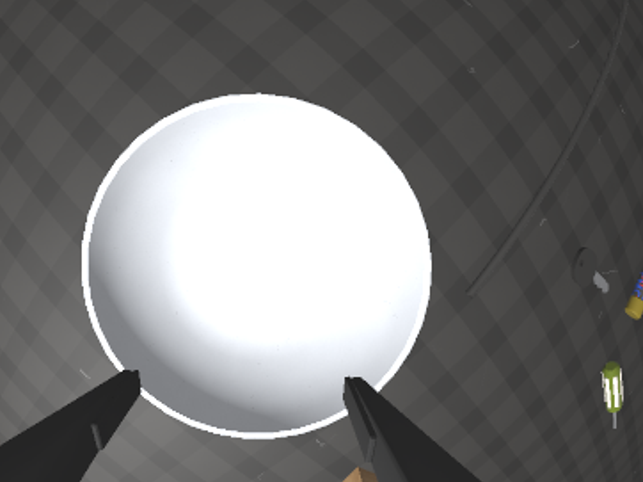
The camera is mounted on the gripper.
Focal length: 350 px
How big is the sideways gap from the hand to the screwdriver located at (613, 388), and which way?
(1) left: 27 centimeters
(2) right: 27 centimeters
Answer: (2) right: 27 centimeters
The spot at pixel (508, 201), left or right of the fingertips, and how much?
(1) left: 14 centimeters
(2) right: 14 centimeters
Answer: (2) right: 14 centimeters
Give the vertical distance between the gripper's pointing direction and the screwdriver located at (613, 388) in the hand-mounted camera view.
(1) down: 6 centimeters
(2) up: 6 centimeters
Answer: (1) down: 6 centimeters
